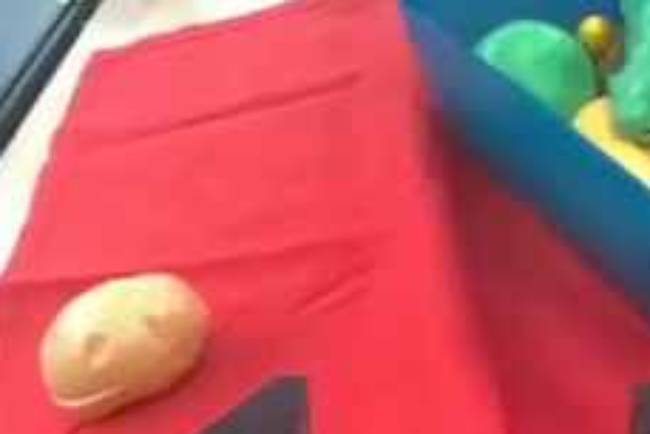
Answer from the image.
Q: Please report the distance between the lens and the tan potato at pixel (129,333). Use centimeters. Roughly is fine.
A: ~30 centimeters
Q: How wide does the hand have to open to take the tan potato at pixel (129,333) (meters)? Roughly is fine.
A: ~0.06 meters
